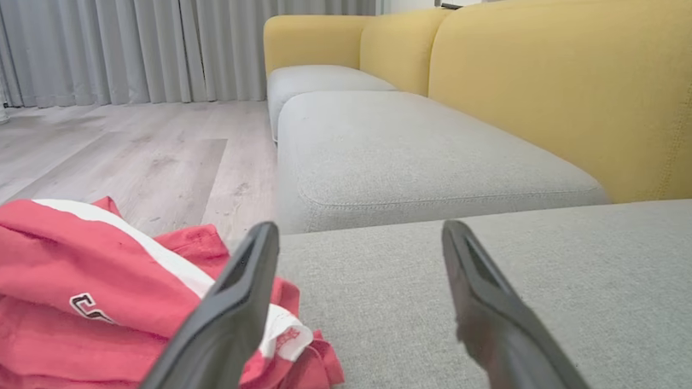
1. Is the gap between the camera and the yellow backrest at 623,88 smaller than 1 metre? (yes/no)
Yes
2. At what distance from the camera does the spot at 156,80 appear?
3.42 metres
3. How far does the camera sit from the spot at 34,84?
3.24 metres
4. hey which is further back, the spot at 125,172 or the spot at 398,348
The spot at 125,172
